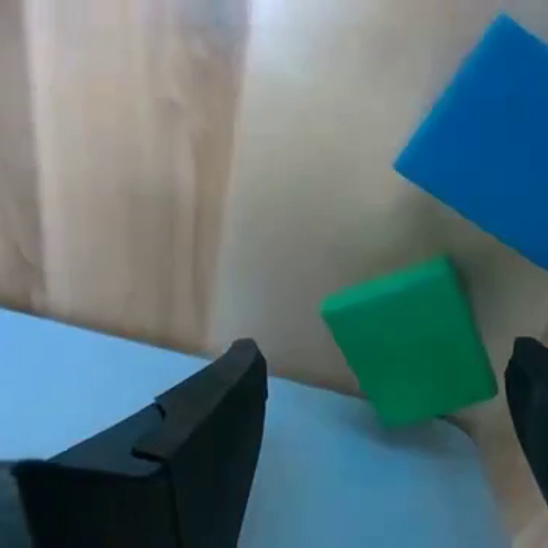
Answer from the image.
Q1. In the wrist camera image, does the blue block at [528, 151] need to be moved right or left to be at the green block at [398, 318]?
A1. left

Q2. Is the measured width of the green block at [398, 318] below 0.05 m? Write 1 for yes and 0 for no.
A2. 1

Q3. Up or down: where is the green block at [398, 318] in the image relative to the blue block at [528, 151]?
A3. down

